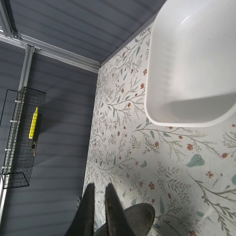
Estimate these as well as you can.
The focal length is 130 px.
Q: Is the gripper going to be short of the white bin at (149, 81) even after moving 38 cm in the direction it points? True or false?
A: False
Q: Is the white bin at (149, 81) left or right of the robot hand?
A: Right
